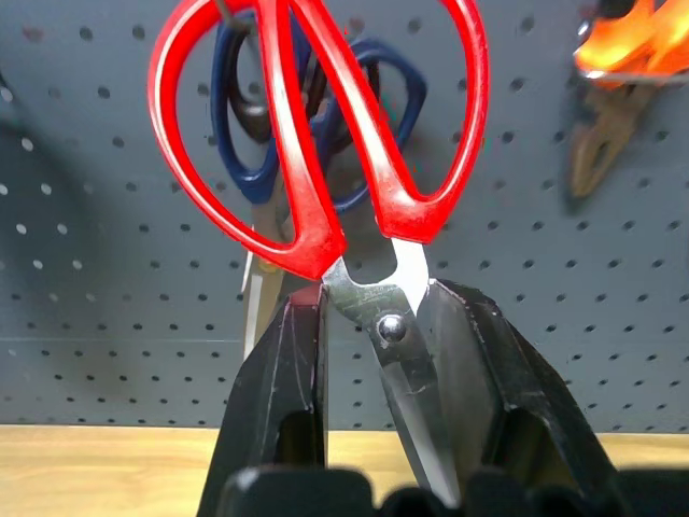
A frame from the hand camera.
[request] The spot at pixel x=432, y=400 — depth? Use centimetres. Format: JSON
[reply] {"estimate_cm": 9.5}
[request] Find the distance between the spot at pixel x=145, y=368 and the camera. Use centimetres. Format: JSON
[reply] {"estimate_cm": 30.8}
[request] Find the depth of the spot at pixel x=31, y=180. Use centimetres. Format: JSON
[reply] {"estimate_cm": 22.8}
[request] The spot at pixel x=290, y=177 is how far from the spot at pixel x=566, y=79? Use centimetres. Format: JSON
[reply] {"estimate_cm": 15.5}
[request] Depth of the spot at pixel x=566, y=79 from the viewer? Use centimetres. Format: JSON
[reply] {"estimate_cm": 18.5}
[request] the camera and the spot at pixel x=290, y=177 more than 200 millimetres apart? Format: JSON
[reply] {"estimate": false}
